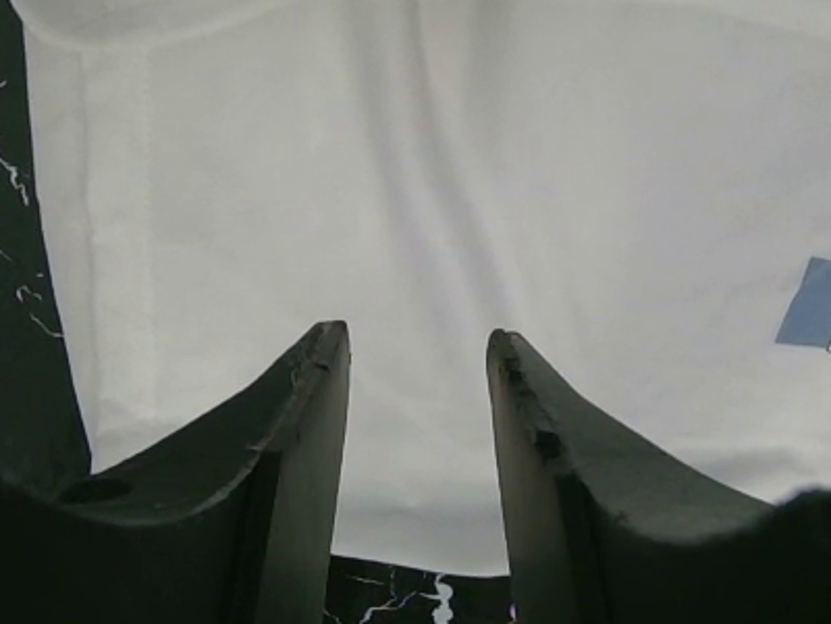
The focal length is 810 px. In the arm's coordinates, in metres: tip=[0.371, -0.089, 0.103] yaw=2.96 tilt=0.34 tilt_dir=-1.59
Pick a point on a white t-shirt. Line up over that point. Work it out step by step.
White t-shirt: pixel (437, 40)
Where the gripper would land: (441, 148)
Gap right in the picture ≈ -0.001 m
Gap up in the picture ≈ 0.030 m
Picture right, in the arm's axes = (cos(yaw), sin(yaw)) = (cos(2.96), sin(2.96)) = (-0.984, 0.181)
Picture up, in the arm's axes = (-sin(yaw), cos(yaw)) = (-0.181, -0.984)
Move = gap right · picture right + gap up · picture up = -0.001 · (-0.984, 0.181) + 0.030 · (-0.181, -0.984) = (-0.004, -0.030) m
New position = tip + move = (0.371, -0.089) + (-0.004, -0.030) = (0.367, -0.119) m
Length of the move = √((-0.004)² + (-0.030)²) = 0.030 m
Lined up before the move (within 0.02 m)? 0.030 ≥ 0.02, so no
